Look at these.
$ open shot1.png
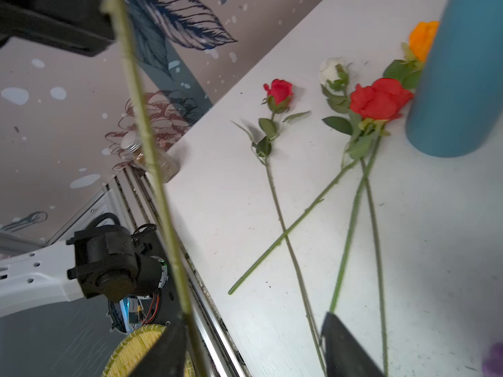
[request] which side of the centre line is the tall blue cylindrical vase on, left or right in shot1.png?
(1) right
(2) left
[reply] (1) right
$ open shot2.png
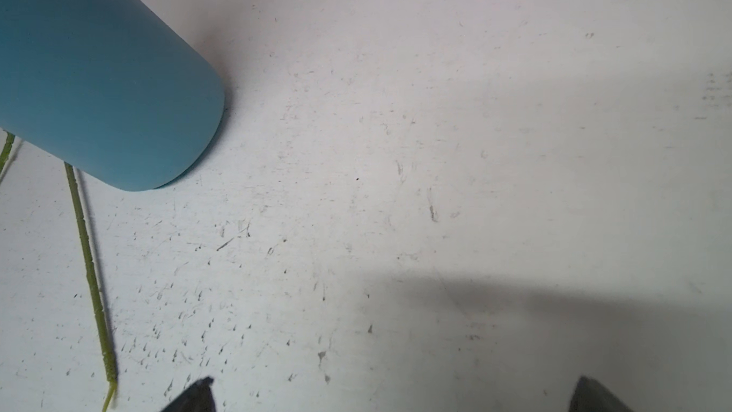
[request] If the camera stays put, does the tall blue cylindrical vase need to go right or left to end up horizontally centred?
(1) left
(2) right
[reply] (2) right
